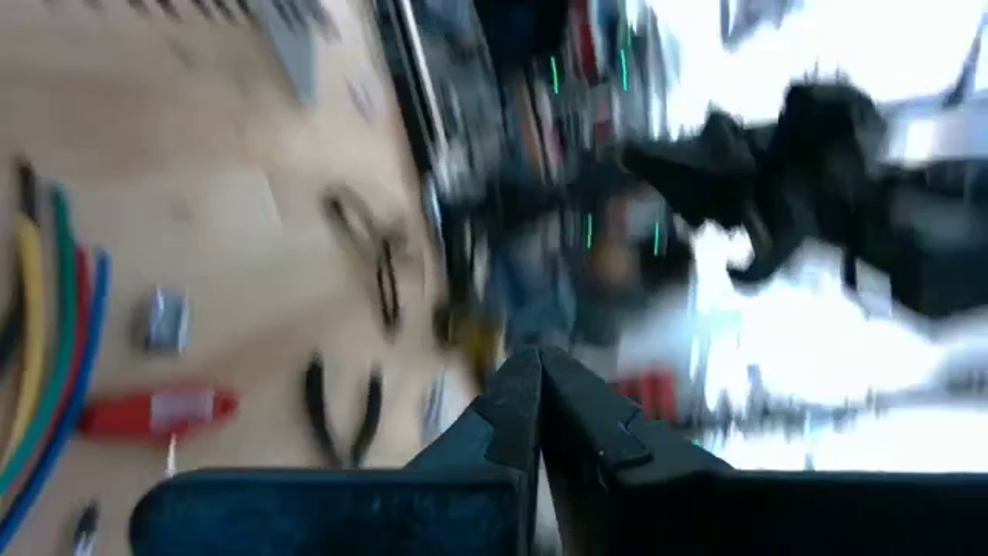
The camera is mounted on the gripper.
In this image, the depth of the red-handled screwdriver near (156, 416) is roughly 218mm.
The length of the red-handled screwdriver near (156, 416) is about 74mm.
